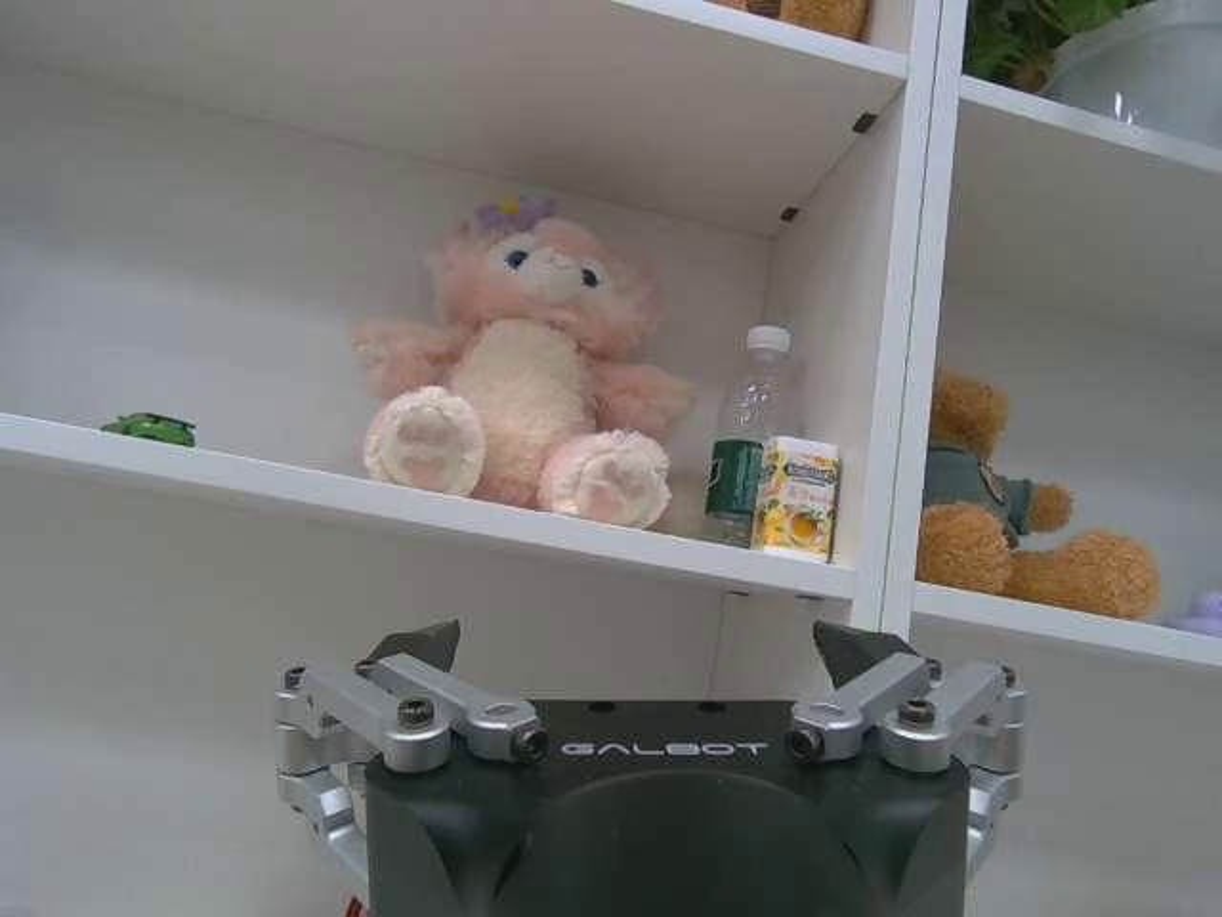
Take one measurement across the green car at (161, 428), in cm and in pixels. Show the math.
Actual span ≈ 4.8 cm
Opposite edges: (117, 420), (192, 434)
Apparent span = √((192 − 117)² + (434 − 420)²) = 76 px
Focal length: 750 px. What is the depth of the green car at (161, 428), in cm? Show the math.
Depth = focal length × actual span / apparent span = 750 × 4.8 / 76 = 47.4 cm
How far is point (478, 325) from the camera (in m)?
0.563
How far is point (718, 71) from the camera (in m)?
0.515
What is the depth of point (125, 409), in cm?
61.0
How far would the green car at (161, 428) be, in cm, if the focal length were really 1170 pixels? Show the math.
Depth = focal length × actual span / apparent span = 1170 × 4.8 / 76 = 73.9 cm
